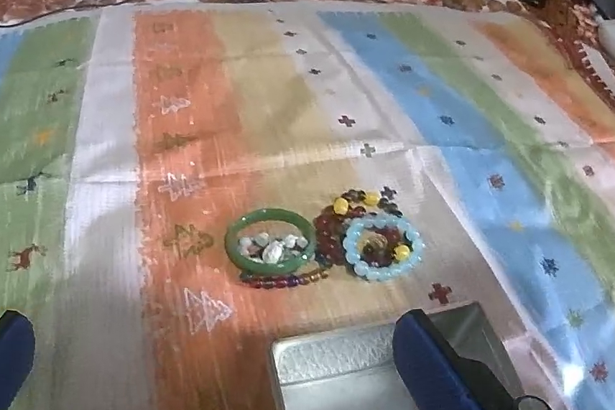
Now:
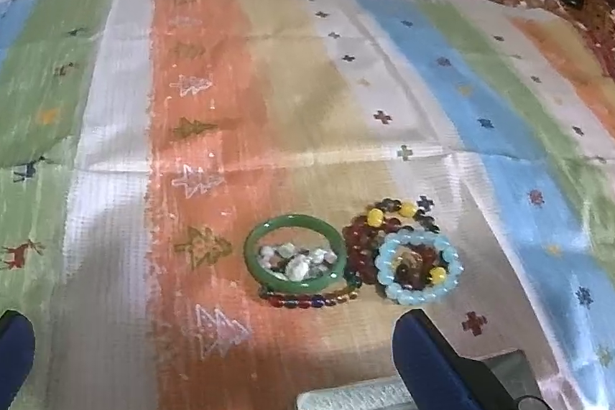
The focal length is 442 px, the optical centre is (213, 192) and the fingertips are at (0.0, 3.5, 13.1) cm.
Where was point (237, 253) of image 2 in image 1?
[219, 245]
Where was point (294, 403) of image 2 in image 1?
[273, 364]
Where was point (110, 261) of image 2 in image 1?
[106, 257]
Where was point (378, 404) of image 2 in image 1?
[353, 365]
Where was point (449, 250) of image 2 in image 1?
[411, 231]
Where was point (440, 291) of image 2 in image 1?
[405, 267]
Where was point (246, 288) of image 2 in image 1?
[228, 273]
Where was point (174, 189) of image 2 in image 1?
[161, 194]
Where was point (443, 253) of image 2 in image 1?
[406, 233]
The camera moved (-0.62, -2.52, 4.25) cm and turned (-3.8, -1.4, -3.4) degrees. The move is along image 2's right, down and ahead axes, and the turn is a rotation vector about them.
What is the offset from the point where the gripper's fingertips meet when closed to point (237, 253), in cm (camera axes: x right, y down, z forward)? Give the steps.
In image 1: (219, 245)
Lens distortion: small
With the camera's turn undone = (219, 245) rotated by (3.8, 1.4, 3.4) degrees = (227, 216)
Parallax in y = 216 − 253 = -37 px
Pixels from centre = 216 − 192 = 24 px
Depth = (focal length × move down − pixels from centre × move ahead) ÷ parallax = (442 × (-2.52) − 24 × 4.25) ÷ (-37) = (-1113.84 − 102) ÷ (-37) = -1215.84 ÷ (-37) = 32.9 cm
Right of the camera = (x − centre x) × depth ÷ focal length = (237 − 213) × 32.9 ÷ 442 = 1.8 cm
Down from the camera = (y − centre y) × depth ÷ focal length = (253 − 192) × 32.9 ÷ 442 = 4.5 cm
From the fingertips = (right, down, depth) − fingertips = (1.8, 4.5, 32.9) − (0.0, 3.5, 13.1) = (1.8, 1.0, 19.8) cm
If I closed now, would that point be between the fingertips? no
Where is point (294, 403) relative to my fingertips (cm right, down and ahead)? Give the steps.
In image 1: (273, 364)
Lens distortion: too large to triangulate
Estimated depth ≈ 18.6 cm
Right of the camera ≈ 3.7 cm
Down from the camera ≈ 9.8 cm
From the fingertips = (right, down, depth) − fingertips = (3.7, 9.8, 18.6) − (0.0, 3.5, 13.1) = (3.7, 6.3, 5.5) cm
If I closed now, would that point be between the fingertips? no
